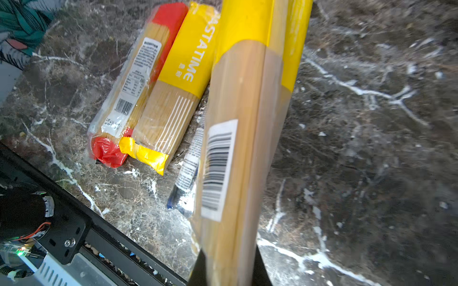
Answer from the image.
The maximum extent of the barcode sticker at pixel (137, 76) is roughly 0.160 m.
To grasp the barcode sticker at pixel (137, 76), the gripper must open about 0.035 m.
